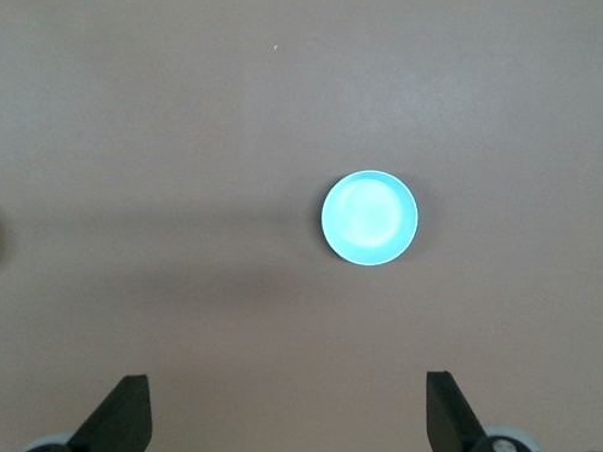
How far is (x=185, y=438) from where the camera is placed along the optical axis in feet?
2.29

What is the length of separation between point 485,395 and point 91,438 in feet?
2.14

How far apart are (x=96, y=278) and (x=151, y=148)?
199 millimetres

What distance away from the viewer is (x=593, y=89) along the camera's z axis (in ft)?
1.90

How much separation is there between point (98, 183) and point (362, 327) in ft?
1.35

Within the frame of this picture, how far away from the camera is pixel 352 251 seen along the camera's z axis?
2.007ft

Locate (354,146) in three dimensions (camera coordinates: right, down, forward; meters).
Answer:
(0.071, -0.106, 0.613)

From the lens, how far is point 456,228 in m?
0.62

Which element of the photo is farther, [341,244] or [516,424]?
[516,424]

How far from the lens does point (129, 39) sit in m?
0.61

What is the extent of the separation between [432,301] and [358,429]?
21.7 cm

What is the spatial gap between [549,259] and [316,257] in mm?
315

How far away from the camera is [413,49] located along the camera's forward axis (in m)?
0.59

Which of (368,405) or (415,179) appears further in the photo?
(368,405)

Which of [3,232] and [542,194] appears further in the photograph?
[3,232]

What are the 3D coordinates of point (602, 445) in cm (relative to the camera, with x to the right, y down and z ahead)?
(43.0, 31.4, 65.9)

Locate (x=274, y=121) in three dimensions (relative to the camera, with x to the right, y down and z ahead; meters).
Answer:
(-0.035, -0.137, 0.615)

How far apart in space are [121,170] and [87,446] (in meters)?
0.57

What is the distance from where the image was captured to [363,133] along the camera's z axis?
2.000ft

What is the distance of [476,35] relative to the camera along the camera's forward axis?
580mm

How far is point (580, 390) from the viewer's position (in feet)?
2.12
